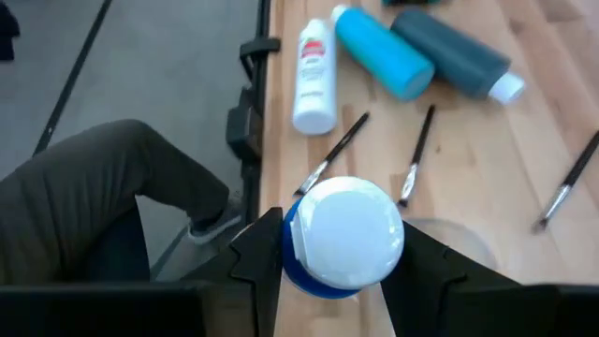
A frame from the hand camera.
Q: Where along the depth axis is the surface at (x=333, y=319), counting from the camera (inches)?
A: Roughly 10.7 inches from the viewpoint.
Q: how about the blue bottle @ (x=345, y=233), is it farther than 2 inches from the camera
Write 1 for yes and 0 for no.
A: 1
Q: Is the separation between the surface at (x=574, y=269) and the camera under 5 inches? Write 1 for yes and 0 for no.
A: 0
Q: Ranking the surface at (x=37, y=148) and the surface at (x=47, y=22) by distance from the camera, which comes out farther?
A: The surface at (x=47, y=22) sits farther back.
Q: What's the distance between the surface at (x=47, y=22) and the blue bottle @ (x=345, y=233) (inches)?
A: 122.6 inches or so.
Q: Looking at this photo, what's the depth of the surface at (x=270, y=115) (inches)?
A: About 15.3 inches.
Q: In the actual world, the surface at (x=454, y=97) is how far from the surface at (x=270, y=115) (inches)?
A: Close to 8.7 inches.
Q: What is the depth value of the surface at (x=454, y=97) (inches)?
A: I'd estimate 13.9 inches.
